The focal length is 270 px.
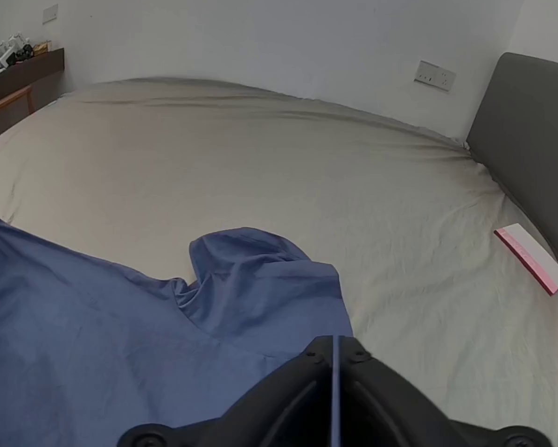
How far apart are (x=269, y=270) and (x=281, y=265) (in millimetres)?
15

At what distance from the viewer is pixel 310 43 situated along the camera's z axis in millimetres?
921

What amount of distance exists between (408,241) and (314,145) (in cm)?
38.1

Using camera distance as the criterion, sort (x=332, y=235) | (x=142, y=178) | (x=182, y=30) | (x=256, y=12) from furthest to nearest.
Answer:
1. (x=182, y=30)
2. (x=256, y=12)
3. (x=142, y=178)
4. (x=332, y=235)

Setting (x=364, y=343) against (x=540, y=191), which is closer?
(x=364, y=343)

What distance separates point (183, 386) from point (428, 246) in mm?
433

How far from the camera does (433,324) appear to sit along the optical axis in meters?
0.296

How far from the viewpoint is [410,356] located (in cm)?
26.2

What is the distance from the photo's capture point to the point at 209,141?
637mm

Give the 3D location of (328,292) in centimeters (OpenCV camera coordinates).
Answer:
(6.0, 8.6, 31.8)

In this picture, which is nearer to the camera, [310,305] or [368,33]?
[310,305]

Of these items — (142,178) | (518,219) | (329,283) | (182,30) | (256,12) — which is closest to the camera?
(329,283)

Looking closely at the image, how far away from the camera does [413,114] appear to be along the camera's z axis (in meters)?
1.006

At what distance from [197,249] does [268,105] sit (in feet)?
2.426

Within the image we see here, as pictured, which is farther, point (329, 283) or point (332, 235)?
point (332, 235)

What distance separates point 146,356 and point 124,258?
0.514 ft

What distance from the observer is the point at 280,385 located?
0.242 ft

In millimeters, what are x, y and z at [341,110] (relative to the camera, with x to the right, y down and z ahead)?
(235, -456, 981)

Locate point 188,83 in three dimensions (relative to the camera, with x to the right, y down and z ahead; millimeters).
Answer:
(-425, -605, 1045)

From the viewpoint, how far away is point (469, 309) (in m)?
0.314

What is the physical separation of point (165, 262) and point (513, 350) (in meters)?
0.521

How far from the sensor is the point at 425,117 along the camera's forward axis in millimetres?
998

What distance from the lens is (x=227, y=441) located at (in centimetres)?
4.9
